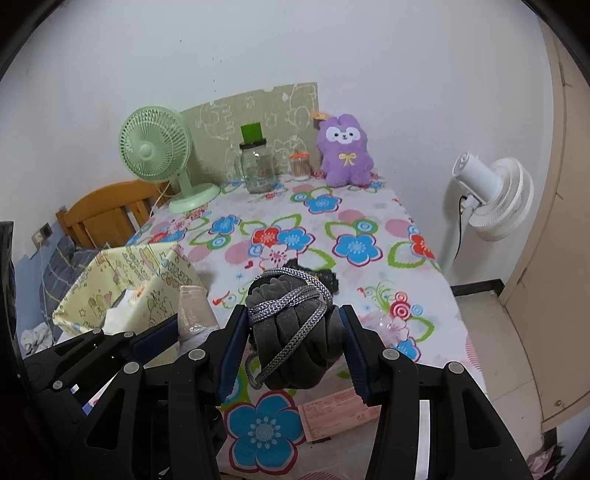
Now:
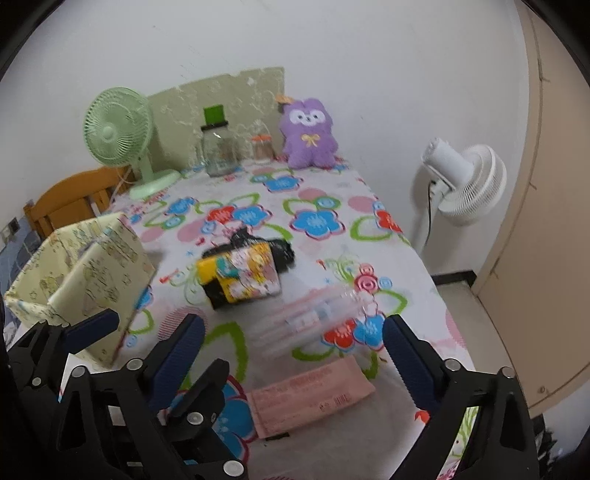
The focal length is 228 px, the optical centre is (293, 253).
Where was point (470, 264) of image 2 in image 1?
[498, 273]
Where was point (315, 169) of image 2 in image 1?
[353, 187]
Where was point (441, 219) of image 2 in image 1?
[471, 232]
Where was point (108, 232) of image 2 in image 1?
[165, 263]
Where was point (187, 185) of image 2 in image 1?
[228, 202]
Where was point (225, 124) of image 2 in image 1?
[263, 142]
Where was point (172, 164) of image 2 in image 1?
[210, 178]
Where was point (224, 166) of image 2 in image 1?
[264, 183]
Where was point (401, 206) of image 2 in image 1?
[433, 219]
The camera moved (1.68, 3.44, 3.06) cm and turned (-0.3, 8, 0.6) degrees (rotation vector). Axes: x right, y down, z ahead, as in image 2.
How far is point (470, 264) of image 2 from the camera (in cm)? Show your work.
In image 1: (498, 273)
Lens distortion: too large to triangulate
Depth ≈ 99.5 cm
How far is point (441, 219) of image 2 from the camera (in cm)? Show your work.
In image 1: (471, 232)
Lens distortion: too large to triangulate
Depth ≈ 81.8 cm
